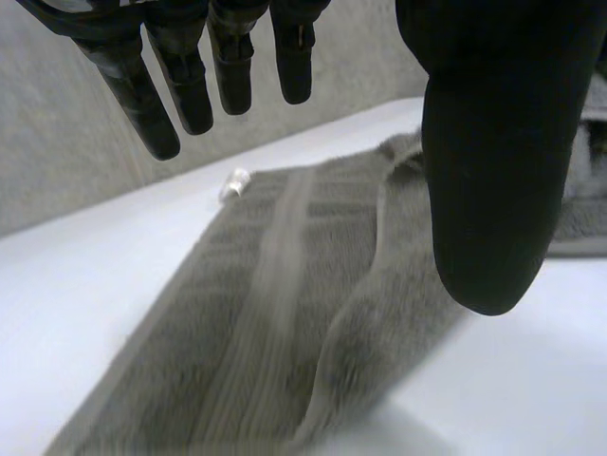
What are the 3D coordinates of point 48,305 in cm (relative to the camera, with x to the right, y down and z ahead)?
(-20.7, 6.0, 29.9)

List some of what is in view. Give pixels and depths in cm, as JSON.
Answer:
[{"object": "towel", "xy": [285, 314], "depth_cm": 21.5}]

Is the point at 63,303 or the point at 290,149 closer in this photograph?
the point at 63,303

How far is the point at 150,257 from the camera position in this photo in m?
0.341

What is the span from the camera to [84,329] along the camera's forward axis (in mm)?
253

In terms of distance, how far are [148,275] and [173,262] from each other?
2.3 cm

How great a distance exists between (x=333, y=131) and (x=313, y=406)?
0.632 metres

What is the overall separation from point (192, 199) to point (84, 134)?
0.748ft

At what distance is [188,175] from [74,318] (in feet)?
1.367

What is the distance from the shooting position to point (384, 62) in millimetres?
891

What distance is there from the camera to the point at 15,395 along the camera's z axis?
206 mm

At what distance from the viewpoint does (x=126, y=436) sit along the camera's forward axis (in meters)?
0.162

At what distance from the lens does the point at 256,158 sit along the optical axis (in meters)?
0.657

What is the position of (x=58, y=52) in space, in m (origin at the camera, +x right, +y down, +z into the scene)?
(-0.352, -0.255, 0.528)

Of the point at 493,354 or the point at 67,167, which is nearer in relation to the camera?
the point at 493,354

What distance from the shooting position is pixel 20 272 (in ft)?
1.273

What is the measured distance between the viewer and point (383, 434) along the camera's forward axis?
0.472ft
